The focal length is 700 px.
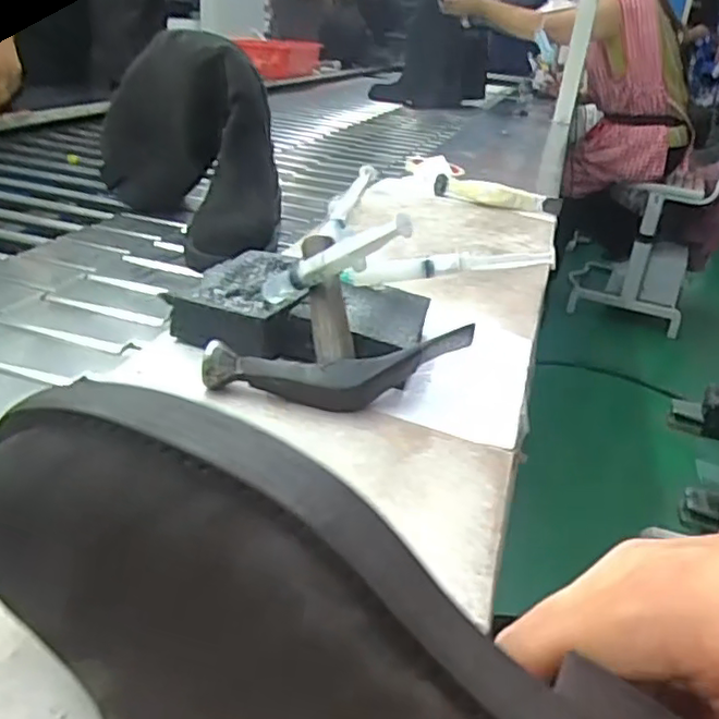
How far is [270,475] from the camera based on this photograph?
194 mm

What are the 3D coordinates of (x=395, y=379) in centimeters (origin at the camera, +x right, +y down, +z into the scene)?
(2.3, 1.2, 42.9)

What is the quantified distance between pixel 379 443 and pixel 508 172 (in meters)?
1.168

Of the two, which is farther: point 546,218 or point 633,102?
point 633,102

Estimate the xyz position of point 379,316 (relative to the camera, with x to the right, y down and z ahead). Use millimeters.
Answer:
(14, -30, 479)

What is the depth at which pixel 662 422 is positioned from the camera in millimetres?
1963

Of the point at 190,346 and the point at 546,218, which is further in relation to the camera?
the point at 546,218

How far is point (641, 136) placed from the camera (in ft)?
7.615

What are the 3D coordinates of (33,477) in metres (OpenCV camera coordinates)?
(-0.095, 0.035, 0.203)

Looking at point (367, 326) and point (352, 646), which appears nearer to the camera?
point (352, 646)

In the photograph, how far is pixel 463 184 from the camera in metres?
0.914

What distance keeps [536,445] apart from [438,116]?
1128 mm

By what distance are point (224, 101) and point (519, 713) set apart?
79.9cm

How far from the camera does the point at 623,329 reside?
2.536 meters

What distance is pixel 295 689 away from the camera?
0.161 meters

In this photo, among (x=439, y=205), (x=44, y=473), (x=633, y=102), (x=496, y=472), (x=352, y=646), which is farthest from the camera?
(x=633, y=102)

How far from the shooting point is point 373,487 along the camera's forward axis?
0.363 m

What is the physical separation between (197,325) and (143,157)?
1.860 ft

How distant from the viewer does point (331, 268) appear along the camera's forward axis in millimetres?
431

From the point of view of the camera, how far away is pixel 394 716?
0.531 feet

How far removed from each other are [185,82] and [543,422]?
4.687 feet

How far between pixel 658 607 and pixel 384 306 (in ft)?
1.108

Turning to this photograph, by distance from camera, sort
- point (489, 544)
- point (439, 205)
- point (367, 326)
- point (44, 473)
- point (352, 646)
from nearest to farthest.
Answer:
point (352, 646)
point (44, 473)
point (489, 544)
point (367, 326)
point (439, 205)
